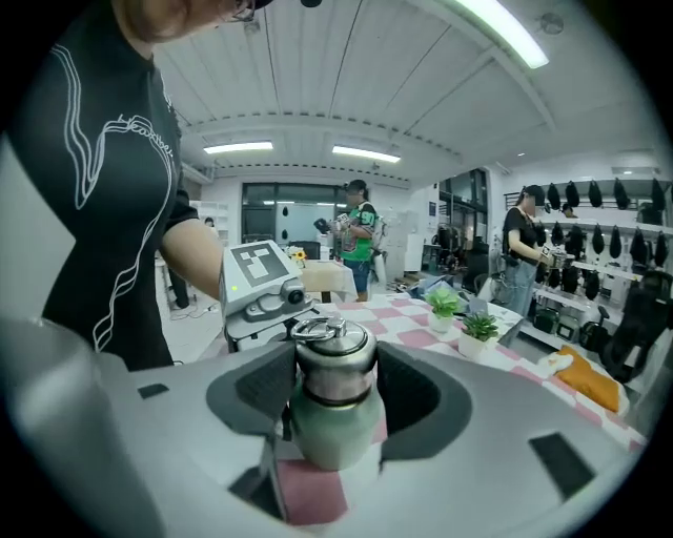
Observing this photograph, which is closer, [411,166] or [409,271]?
[411,166]

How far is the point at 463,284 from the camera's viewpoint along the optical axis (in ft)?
6.901

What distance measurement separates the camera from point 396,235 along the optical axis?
390.7cm

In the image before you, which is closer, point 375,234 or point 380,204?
point 375,234

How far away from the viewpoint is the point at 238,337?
0.411 feet

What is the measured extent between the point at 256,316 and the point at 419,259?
15.082 ft

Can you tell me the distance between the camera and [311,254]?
243.4cm

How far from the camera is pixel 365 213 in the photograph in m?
1.405

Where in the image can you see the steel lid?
[335,363]

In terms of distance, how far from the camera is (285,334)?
15.1 cm

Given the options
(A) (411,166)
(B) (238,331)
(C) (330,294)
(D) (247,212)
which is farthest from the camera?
(D) (247,212)

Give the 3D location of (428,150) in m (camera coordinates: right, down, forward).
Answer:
(1.600, -2.006, 2.151)

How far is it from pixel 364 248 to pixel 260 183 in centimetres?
388.7

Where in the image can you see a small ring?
[319, 330]

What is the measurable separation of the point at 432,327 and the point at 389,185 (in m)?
4.467

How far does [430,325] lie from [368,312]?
16.9cm

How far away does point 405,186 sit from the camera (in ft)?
12.966

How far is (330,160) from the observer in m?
3.148

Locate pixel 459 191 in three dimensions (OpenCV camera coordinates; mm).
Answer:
(3977, -2422, 4089)
